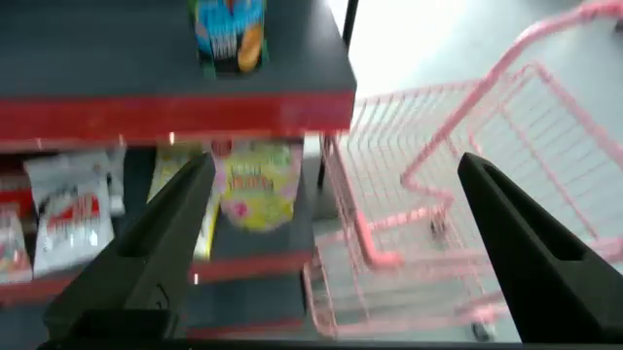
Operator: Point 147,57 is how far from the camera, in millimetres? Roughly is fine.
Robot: 292
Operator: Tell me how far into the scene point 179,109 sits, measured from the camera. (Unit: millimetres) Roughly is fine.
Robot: 272
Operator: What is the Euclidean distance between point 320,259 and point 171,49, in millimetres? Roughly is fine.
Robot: 934
